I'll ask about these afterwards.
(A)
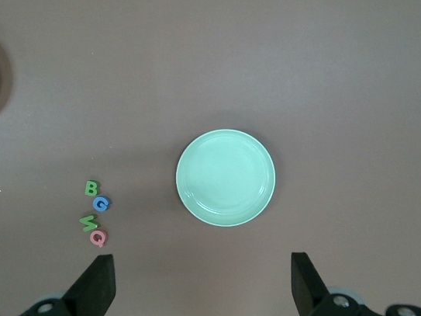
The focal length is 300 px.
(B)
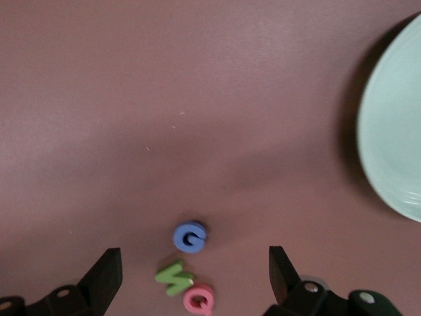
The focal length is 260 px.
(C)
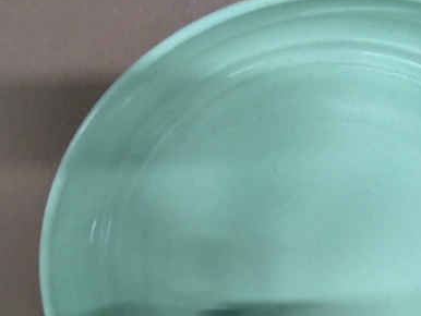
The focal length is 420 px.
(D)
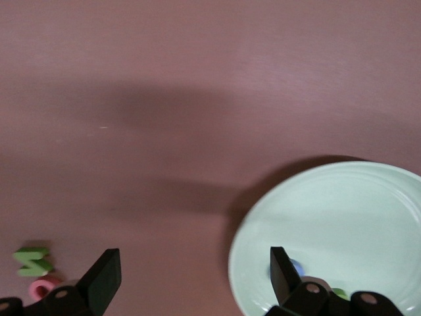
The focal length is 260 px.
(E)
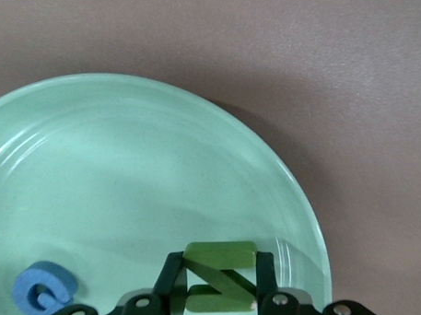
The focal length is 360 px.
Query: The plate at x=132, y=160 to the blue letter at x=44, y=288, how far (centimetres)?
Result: 8.7
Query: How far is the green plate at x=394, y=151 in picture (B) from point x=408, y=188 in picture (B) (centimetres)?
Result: 3.9
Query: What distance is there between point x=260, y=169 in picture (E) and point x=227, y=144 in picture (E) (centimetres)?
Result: 2.0
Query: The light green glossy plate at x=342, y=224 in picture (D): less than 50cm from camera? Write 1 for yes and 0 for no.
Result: 1
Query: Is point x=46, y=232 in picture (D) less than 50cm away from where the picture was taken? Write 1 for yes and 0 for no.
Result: 1
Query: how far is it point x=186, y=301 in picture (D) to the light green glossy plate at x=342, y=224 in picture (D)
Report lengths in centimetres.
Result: 17.9
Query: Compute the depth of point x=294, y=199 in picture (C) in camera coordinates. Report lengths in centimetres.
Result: 15.1
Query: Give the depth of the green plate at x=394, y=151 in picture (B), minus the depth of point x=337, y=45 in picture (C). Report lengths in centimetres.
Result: 10.3
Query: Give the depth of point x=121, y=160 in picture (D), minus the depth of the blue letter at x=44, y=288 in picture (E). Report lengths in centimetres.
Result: 3.5
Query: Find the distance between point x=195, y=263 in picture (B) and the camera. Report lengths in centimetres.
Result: 26.8
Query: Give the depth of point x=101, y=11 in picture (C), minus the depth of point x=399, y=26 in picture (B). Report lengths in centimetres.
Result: -6.5
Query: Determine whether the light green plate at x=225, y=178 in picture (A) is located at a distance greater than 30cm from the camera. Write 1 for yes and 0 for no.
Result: 1
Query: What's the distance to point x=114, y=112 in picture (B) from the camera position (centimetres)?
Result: 23.0
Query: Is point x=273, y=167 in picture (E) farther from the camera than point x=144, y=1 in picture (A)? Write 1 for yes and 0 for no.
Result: 0
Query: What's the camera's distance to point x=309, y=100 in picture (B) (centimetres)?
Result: 22.8
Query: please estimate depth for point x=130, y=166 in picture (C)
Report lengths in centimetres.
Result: 15.0
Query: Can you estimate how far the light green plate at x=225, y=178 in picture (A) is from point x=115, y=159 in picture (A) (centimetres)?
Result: 23.2
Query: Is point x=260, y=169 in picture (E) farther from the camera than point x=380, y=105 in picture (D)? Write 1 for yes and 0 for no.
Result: 0
